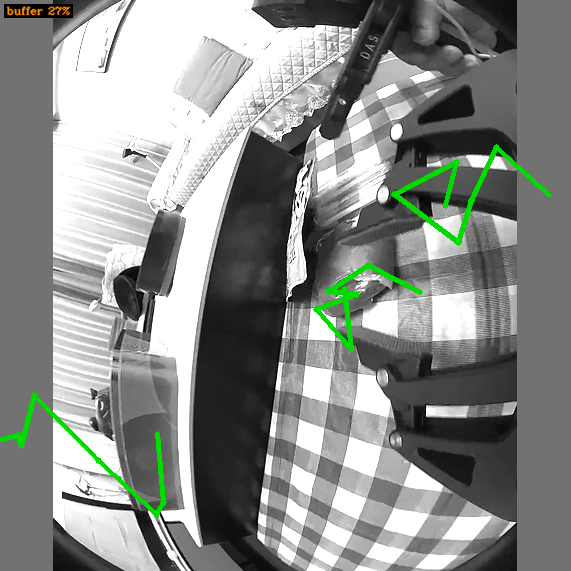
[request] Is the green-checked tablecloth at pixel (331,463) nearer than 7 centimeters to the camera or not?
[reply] No
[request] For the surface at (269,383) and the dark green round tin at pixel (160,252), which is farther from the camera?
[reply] dark green round tin at pixel (160,252)
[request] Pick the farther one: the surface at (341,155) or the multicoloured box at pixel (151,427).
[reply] surface at (341,155)
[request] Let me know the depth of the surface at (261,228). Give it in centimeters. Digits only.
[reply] 22.9
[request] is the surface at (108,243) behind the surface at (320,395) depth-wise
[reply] Yes
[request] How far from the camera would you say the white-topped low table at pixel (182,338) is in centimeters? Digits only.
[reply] 20.7
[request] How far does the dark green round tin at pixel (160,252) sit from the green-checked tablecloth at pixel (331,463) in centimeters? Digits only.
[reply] 33.5
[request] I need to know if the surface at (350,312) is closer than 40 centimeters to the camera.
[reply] Yes
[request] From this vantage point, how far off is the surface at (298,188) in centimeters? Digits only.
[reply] 19.5
